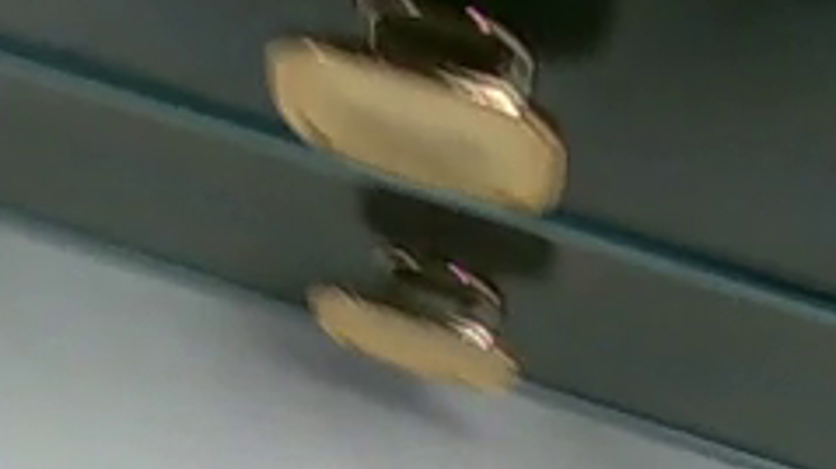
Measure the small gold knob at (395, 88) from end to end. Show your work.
Actual size: about 3.7 cm
Edges: (268, 59), (551, 124)
Apparent size = sqrt((551 - 268)^2 + (124 - 59)^2) = 290 px
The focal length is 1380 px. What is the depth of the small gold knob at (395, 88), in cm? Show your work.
Distance from the camera = focal length * actual size / apparent size = 1380 * 3.7 / 290 = 17.6 cm
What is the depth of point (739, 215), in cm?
19.1
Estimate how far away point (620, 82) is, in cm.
17.1
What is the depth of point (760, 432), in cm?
26.7
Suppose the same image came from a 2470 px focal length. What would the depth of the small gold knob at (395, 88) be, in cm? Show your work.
Distance from the camera = focal length * actual size / apparent size = 2470 * 3.7 / 290 = 31.5 cm
